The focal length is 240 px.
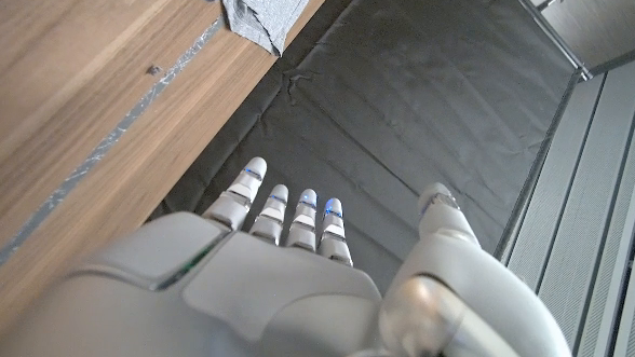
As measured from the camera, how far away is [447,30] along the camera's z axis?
29.62 inches

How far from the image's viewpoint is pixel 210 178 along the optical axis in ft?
1.718

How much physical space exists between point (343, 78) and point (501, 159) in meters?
0.552

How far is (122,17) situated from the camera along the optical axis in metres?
0.190

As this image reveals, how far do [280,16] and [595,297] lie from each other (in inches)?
58.25

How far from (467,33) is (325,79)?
517 millimetres

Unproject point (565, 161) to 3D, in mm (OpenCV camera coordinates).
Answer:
(1445, -91, 1355)

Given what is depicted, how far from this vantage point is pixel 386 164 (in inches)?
25.01

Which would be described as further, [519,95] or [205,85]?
[519,95]

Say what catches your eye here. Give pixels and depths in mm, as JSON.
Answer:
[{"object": "shorts", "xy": [257, 13], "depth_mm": 349}]

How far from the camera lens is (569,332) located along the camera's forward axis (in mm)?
909

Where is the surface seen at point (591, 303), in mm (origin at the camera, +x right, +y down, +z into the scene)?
(1115, 472, 923)

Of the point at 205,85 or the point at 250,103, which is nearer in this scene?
the point at 205,85

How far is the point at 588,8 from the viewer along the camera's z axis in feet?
4.621

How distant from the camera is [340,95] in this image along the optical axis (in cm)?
63.1

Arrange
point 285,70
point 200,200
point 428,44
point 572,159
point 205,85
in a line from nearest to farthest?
point 205,85 < point 200,200 < point 285,70 < point 428,44 < point 572,159

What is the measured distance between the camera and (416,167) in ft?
2.160

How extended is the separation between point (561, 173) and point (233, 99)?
177.4 cm
